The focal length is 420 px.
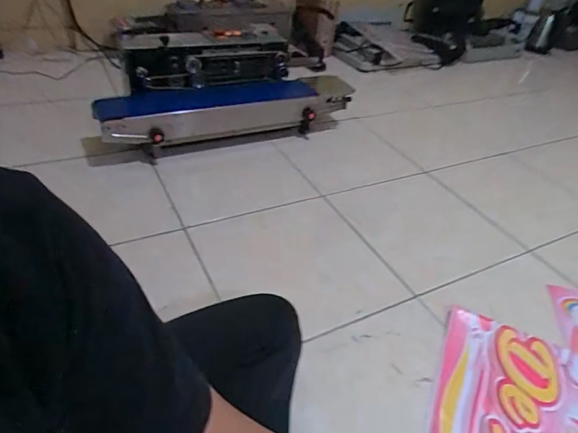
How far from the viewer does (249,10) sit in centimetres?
174.0

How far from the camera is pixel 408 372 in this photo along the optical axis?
0.79 meters

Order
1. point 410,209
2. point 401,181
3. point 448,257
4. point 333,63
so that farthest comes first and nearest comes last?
point 333,63, point 401,181, point 410,209, point 448,257

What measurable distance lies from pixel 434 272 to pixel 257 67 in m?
0.88

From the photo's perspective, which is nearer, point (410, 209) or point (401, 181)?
point (410, 209)

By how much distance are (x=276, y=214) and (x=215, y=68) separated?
57.8cm

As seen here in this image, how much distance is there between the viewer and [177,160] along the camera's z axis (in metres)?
1.29

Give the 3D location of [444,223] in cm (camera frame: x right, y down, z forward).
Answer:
(43.6, 2.0, 117.6)

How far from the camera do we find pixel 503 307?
0.93 meters

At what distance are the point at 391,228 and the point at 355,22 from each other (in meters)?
1.89

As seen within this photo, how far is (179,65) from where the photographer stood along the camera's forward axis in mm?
1361

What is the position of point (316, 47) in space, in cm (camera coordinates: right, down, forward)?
(14.5, -88.7, 219.7)

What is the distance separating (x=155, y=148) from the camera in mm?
1273

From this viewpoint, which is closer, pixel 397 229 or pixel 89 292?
pixel 89 292

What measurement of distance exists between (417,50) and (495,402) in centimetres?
208.7

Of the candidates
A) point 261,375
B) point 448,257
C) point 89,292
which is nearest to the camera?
point 89,292

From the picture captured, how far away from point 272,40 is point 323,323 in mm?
1050

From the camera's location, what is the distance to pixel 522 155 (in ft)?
5.18

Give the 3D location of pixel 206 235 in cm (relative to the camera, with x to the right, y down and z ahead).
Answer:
(-20.0, 4.6, 102.2)

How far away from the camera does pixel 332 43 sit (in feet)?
7.35

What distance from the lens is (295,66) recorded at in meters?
1.54

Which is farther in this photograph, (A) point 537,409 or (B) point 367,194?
(B) point 367,194

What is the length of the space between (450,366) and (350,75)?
1.78 metres
